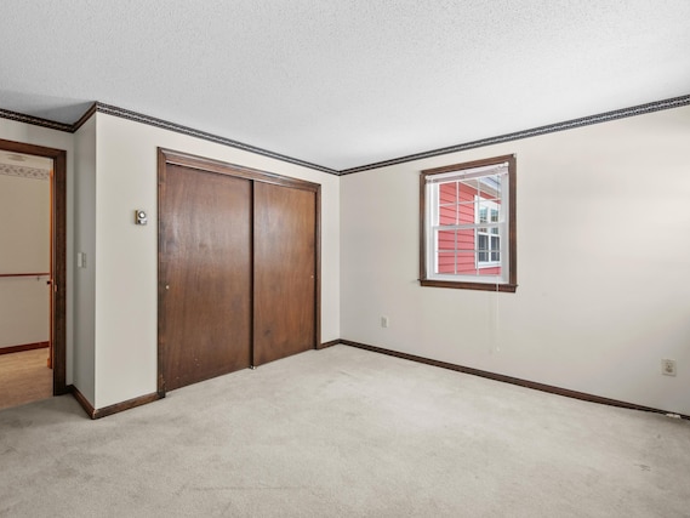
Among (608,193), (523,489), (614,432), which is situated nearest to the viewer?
(523,489)

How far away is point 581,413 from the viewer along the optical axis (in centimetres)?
280

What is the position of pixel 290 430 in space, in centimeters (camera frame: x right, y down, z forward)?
(-38, 119, 247)

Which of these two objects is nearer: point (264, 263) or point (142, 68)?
point (142, 68)

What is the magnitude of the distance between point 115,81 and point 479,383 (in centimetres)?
380

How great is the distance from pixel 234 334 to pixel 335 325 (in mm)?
1528

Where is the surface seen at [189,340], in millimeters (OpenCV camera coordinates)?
(-1445, 755, 3295)

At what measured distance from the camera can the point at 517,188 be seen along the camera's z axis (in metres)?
3.40

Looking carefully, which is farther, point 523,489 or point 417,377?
point 417,377

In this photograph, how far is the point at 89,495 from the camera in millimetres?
1790

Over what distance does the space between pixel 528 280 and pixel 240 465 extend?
2.82 metres

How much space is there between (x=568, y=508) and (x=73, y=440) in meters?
2.90

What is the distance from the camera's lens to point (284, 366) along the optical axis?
3.86 metres

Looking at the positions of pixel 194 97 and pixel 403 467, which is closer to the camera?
pixel 403 467

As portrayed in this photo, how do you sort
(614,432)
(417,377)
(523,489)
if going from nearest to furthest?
1. (523,489)
2. (614,432)
3. (417,377)

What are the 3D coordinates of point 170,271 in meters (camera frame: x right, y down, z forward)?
(-1.55, 0.11, 3.14)

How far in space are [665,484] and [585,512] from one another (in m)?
0.60

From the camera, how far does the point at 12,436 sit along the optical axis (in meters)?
2.34

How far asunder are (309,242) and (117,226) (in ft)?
7.26

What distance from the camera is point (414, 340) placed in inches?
162

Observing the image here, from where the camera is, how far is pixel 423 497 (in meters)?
1.81

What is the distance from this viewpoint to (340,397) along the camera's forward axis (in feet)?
10.0

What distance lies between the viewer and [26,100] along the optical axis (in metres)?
2.59
